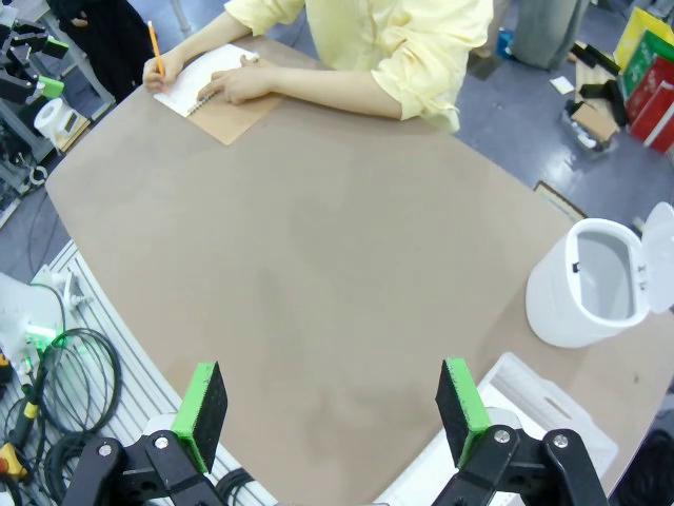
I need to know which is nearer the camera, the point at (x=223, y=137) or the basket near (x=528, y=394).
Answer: The basket near (x=528, y=394)
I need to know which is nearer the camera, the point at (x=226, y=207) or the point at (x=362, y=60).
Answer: The point at (x=226, y=207)
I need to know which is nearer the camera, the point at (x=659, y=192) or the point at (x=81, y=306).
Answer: The point at (x=81, y=306)
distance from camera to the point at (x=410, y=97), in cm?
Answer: 57.1 cm
